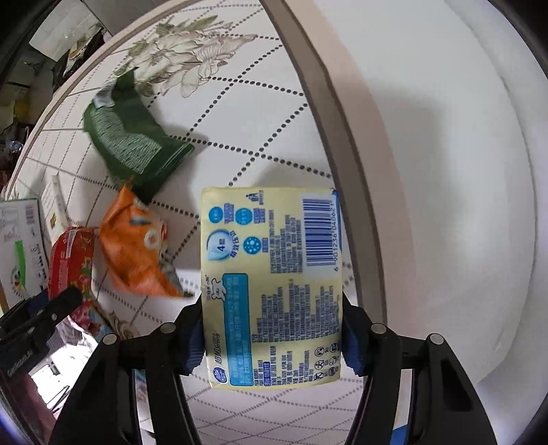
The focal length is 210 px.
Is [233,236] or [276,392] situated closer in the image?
[233,236]

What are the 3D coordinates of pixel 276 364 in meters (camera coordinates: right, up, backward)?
(0.003, -0.059, -0.081)

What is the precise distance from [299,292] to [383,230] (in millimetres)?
92

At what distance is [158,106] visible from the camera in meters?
0.135

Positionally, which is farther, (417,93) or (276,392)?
(276,392)

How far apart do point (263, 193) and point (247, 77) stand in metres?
0.109

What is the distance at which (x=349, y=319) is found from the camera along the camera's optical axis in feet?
0.274

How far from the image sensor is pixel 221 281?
85 millimetres

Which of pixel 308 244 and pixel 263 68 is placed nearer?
pixel 308 244

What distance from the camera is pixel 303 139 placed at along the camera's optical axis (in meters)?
0.133

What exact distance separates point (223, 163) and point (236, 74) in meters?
0.075

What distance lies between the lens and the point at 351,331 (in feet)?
0.252

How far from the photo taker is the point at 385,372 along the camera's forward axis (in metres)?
0.049

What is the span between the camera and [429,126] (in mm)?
123

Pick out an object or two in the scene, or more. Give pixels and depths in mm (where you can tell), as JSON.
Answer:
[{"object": "white cushion", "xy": [462, 205]}, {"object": "yellow tissue pack", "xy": [272, 284], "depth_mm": 85}, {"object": "orange snack bag", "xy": [137, 250]}, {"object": "green packet", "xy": [134, 144]}]

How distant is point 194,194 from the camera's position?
0.471 feet

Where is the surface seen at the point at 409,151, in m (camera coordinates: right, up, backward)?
(0.107, 0.062, -0.128)

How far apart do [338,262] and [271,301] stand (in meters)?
0.034
